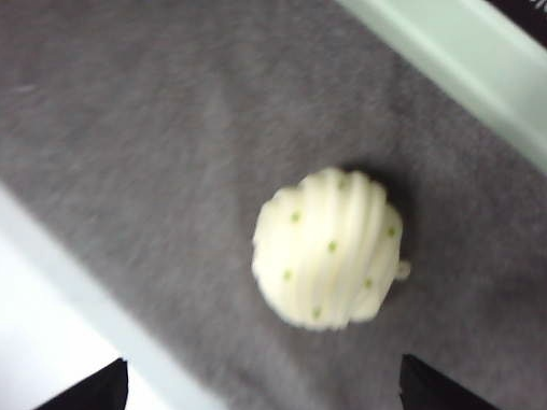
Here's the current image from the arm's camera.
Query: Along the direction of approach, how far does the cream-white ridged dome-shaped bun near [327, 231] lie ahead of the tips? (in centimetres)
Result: 5.6
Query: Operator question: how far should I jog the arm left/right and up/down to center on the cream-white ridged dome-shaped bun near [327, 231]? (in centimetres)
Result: right: 2.1 / up: 1.9
